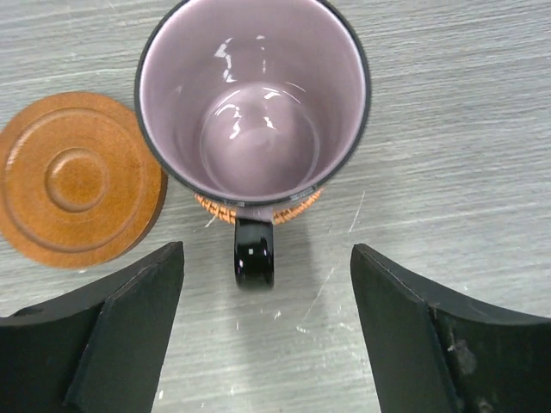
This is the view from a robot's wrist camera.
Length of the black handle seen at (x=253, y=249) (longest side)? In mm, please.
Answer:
~27 mm.
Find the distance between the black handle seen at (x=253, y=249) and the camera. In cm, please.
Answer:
~12.9 cm.
